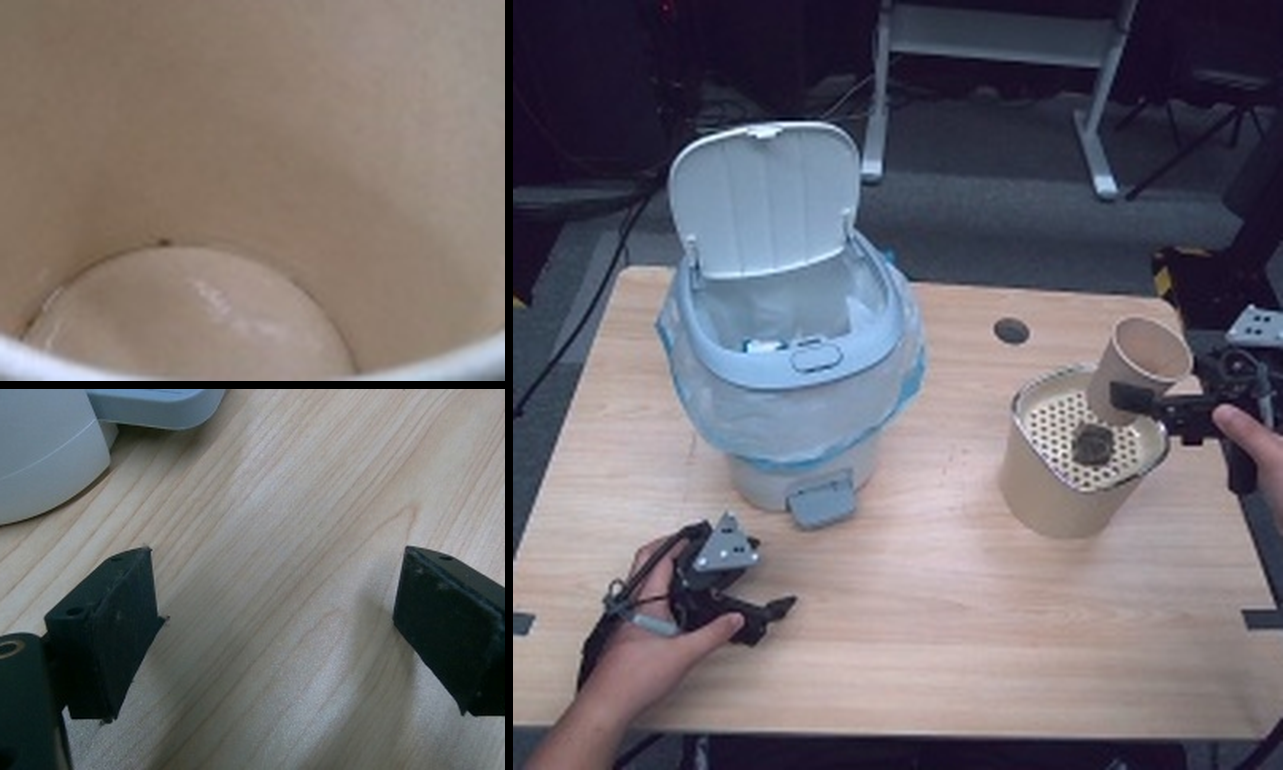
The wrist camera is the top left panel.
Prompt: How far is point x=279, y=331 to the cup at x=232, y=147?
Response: roughly 3.4 centimetres

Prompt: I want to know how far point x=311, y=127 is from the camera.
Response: roughly 13.2 centimetres

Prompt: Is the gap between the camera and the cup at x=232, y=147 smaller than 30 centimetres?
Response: yes

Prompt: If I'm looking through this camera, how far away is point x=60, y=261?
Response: roughly 15.6 centimetres

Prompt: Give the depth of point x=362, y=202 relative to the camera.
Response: roughly 13.3 centimetres

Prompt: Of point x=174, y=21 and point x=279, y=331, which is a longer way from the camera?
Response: point x=279, y=331

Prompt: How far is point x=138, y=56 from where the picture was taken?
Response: roughly 12.6 centimetres

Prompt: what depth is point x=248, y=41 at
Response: roughly 12.3 centimetres

